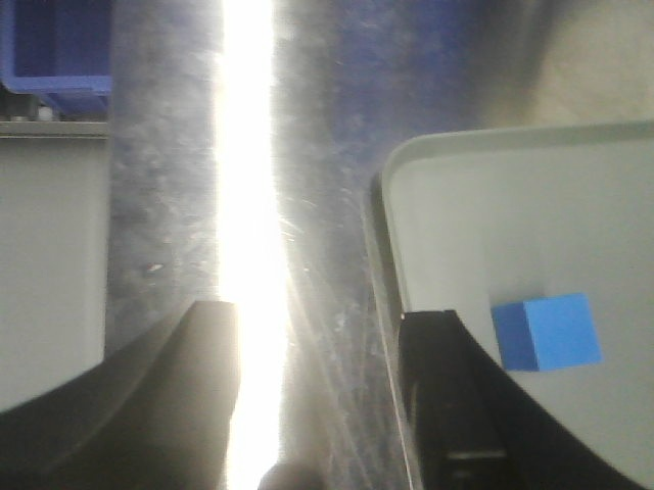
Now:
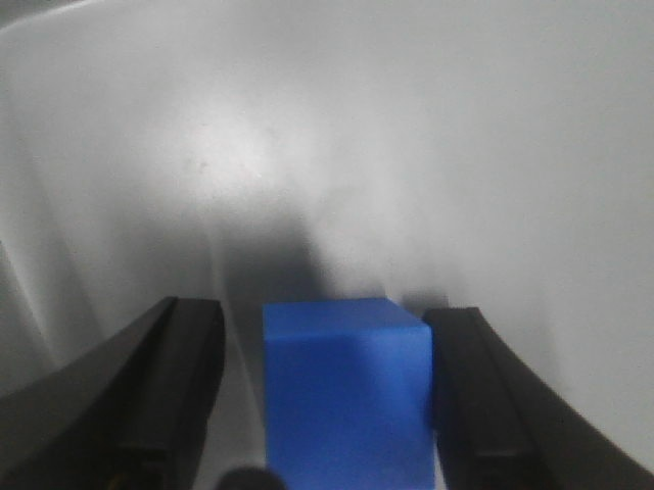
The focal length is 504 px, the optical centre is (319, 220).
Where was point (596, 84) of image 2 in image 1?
out of view
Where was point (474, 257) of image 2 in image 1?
[602, 305]
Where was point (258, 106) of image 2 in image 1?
[509, 214]
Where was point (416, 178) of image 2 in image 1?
[577, 261]
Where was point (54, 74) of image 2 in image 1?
[428, 184]
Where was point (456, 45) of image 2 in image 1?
[598, 208]
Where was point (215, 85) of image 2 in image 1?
[492, 202]
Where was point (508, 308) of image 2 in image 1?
[617, 334]
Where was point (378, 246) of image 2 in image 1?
[558, 288]
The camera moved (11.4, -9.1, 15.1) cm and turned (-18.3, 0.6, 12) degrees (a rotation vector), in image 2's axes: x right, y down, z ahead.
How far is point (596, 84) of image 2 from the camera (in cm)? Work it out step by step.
In image 1: out of view, so can't triangulate
Depth ≈ 15.0 cm
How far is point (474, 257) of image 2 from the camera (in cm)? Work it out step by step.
In image 1: (602, 305)
Lens distortion: small
Without the rotation = (602, 305) rotated by (18.3, -0.6, -12) degrees = (594, 83)
Disparity in y = 83 − 257 = -174 px
Pixels from centre = 83 − 220 = -137 px
Depth = (focal length × move down − pixels from centre × move ahead) ÷ disparity = (504 × (-9.1) − (-137) × 15.1) ÷ (-174) = (-4586.4 − (-2068.7)) ÷ (-174) = -2517.7 ÷ (-174) = 14.5 cm
